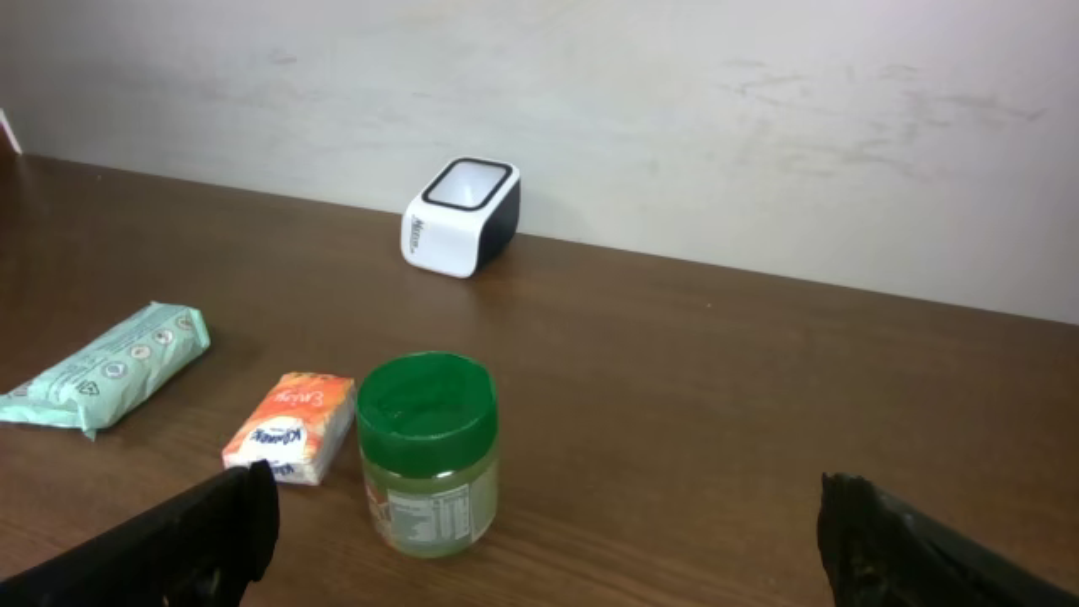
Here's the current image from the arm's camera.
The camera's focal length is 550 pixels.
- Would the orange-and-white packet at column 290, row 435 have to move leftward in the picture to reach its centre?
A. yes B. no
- B
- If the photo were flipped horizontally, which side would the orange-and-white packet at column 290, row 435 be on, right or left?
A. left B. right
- B
